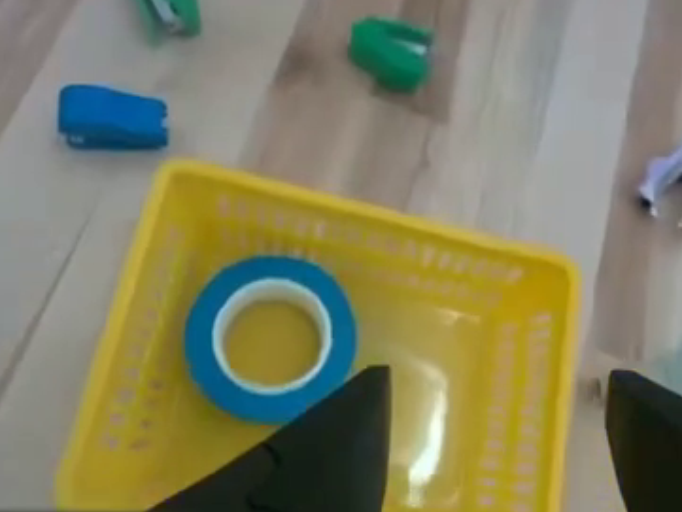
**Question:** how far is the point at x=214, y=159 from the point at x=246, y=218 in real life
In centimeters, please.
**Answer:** 6 cm

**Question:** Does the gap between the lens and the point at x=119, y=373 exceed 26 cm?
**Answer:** no

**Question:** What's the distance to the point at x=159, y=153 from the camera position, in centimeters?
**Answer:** 28 cm

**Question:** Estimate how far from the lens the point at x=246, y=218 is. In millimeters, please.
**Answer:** 230 mm

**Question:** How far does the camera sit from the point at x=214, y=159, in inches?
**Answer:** 11 in

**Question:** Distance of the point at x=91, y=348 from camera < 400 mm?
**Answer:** yes

